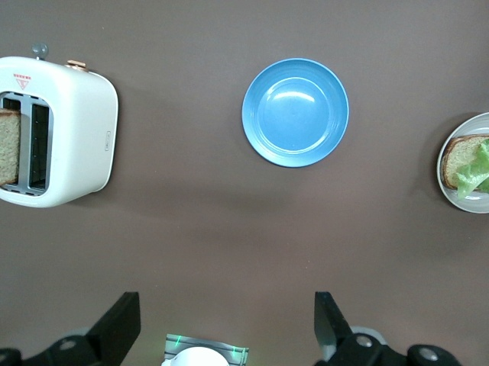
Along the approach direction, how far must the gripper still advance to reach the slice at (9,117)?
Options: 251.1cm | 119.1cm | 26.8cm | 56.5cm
26.8cm
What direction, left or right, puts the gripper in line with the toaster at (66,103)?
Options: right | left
left
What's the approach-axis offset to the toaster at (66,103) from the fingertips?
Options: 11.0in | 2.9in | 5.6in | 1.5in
11.0in
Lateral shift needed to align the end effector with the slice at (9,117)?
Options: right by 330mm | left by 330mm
left by 330mm
